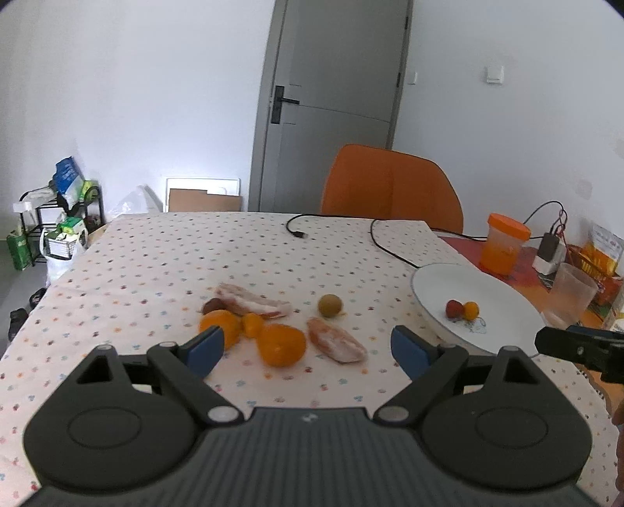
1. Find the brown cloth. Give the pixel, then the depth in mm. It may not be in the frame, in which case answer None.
None
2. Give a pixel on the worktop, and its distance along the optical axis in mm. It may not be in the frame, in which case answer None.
(156,265), 362 millimetres
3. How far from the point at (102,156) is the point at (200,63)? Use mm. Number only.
826
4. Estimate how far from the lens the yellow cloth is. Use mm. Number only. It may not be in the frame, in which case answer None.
None
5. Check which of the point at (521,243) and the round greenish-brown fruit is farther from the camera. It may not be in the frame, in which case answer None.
point at (521,243)
